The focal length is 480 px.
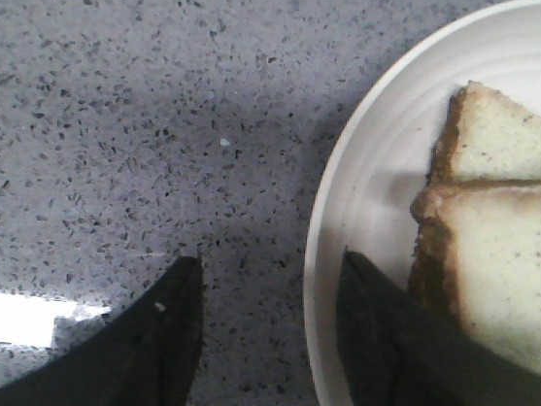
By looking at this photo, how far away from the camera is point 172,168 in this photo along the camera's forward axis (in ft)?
0.532

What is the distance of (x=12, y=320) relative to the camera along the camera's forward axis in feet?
0.497

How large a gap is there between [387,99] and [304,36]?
4.3cm

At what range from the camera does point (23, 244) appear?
154 mm

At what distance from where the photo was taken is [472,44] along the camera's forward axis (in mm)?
160

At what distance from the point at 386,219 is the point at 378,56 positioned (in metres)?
0.061

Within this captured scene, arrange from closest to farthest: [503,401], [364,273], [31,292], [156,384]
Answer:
[503,401]
[156,384]
[364,273]
[31,292]

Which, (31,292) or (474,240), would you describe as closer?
(474,240)

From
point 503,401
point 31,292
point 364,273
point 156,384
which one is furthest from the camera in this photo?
point 31,292

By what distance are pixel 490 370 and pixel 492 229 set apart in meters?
0.059

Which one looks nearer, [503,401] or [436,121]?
[503,401]

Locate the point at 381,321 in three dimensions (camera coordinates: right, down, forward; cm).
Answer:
(2.0, 2.1, 8.8)

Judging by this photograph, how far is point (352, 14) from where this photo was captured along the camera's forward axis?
0.581 ft

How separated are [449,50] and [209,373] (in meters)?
0.132

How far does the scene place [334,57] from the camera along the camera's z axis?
0.572 feet

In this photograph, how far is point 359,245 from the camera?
167mm

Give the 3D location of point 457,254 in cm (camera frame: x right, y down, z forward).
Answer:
(4.8, 1.3, 12.3)

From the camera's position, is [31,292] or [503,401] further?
[31,292]

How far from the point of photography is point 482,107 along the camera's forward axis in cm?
16.0

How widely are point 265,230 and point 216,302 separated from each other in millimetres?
29

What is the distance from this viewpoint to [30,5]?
16.1 centimetres

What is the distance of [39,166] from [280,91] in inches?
3.36

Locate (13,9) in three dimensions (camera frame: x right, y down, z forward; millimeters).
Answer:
(-88, -66, 160)
